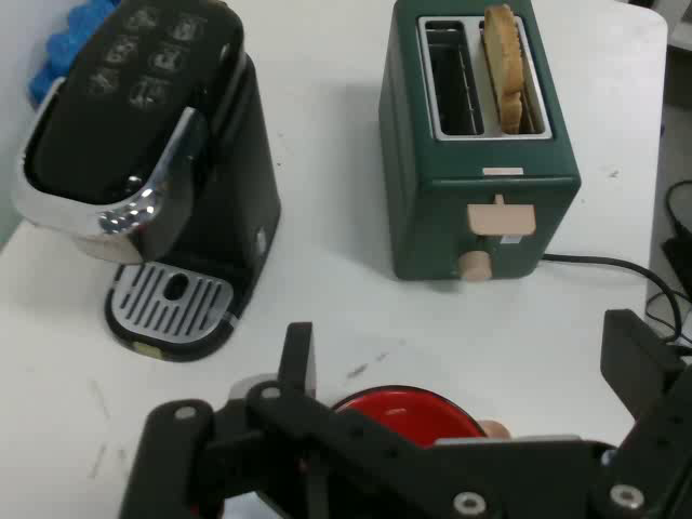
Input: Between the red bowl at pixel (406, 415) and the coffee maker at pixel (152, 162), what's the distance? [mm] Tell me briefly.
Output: Best guess: 271 millimetres.
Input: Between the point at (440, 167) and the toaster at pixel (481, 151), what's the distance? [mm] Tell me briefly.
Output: Best guess: 36 millimetres.
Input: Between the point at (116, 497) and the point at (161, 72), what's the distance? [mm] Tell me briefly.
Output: Best guess: 328 millimetres.
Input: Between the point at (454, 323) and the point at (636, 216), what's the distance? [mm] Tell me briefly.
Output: Best guess: 232 millimetres.
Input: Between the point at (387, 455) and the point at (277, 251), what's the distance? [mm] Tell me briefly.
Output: Best guess: 529 millimetres.
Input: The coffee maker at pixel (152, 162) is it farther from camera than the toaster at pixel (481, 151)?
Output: no
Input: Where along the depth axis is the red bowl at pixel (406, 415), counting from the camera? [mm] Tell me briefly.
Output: 511 millimetres from the camera.
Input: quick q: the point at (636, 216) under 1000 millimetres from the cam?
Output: yes
